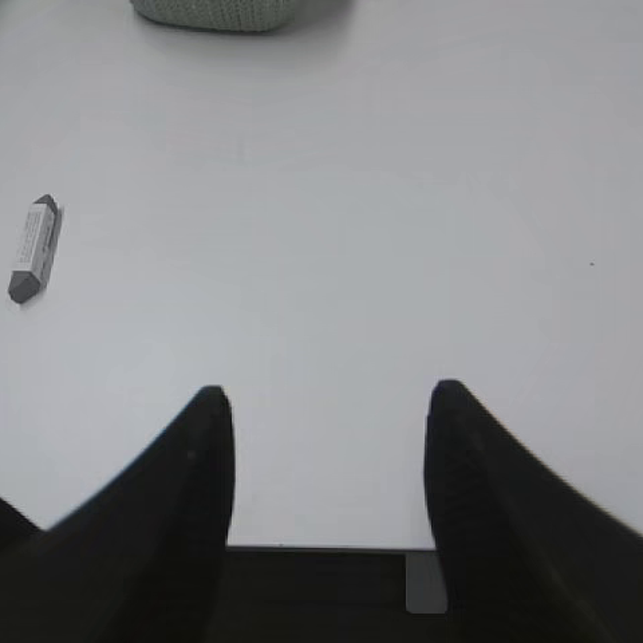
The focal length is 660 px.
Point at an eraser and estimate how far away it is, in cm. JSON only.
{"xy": [38, 244], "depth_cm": 36.3}
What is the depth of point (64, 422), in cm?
33.0
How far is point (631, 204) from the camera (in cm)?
40.2
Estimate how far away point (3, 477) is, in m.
0.32
